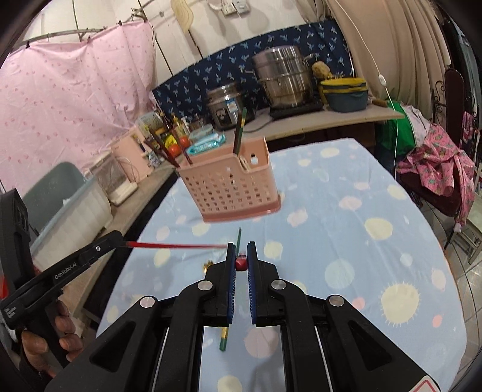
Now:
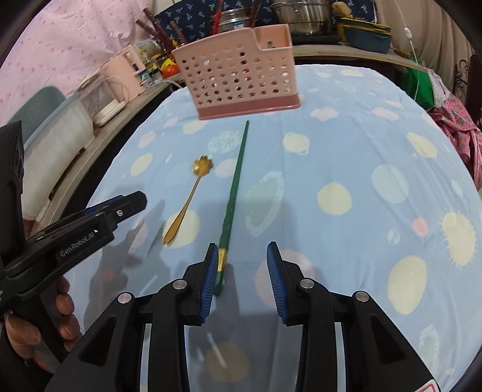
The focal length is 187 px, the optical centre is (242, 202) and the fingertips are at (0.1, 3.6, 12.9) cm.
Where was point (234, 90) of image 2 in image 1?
[228, 202]
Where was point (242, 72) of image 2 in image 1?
[232, 189]
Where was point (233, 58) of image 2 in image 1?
[224, 179]
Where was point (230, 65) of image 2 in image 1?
[223, 184]
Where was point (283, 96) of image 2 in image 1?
[266, 204]
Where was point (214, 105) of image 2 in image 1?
[214, 212]
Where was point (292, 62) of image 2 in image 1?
[270, 177]
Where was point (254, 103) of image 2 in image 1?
[244, 211]
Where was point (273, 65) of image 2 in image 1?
[255, 182]
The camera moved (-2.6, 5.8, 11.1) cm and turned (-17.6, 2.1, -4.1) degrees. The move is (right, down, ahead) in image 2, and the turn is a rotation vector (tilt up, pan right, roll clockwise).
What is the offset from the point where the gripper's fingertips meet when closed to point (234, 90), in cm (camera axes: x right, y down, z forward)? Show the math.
Match in image 1: (228, 202)
Lens distortion: too large to triangulate
Depth ~ 25.9 cm
Right of the camera ~ -1.2 cm
Down from the camera ~ -17.9 cm
From the fingertips = (right, down, depth) - fingertips = (-1.2, -17.9, 25.9) - (0.1, 3.6, 12.9) = (-1.3, -21.5, 13.0) cm
If I closed now, would that point be between the fingertips? no
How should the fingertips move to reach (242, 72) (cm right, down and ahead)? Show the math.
Match in image 1: (232, 189)
Lens distortion: too large to triangulate
Depth ~ 23.1 cm
Right of the camera ~ 0.1 cm
Down from the camera ~ -19.6 cm
From the fingertips = (right, down, depth) - fingertips = (0.1, -19.6, 23.1) - (0.1, 3.6, 12.9) = (0.0, -23.2, 10.2) cm
If I closed now, would that point be between the fingertips? no
